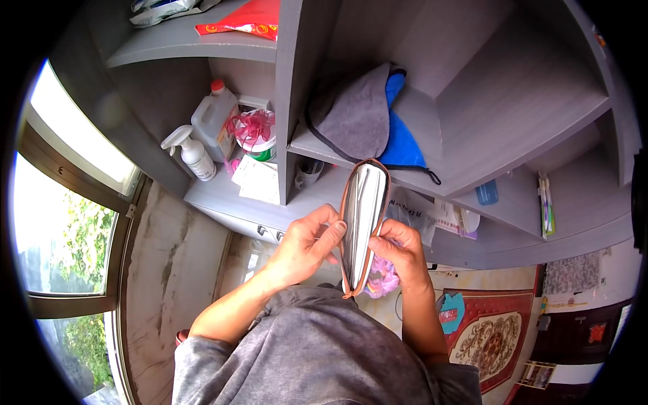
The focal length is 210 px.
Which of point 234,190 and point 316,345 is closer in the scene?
point 316,345

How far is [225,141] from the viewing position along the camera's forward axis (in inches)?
19.92

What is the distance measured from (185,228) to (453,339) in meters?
1.971

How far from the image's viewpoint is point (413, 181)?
0.317 m

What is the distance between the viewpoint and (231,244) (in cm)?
117.6

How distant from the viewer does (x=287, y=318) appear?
26.0cm

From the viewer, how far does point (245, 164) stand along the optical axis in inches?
22.28

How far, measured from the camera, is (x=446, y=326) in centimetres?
88.8

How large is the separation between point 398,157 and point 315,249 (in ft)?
0.625

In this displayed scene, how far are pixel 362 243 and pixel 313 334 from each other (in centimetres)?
14.8

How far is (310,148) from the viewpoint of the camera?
29.0 cm

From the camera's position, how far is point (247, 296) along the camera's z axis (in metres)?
0.235

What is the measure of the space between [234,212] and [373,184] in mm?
438

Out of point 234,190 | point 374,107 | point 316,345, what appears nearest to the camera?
point 316,345

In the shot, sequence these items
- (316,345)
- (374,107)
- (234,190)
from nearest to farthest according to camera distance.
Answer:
1. (316,345)
2. (374,107)
3. (234,190)

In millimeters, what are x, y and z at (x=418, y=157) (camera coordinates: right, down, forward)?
(140, -71, 310)

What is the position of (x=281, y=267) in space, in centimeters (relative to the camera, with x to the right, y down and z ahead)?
(-6.0, 7.9, 23.2)

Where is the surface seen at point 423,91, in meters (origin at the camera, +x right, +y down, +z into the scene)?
(0.210, -0.251, 0.391)

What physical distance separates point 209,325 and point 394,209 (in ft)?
1.837

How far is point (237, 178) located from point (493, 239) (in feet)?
3.400

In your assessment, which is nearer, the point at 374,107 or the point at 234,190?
the point at 374,107

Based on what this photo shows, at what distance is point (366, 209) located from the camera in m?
0.293
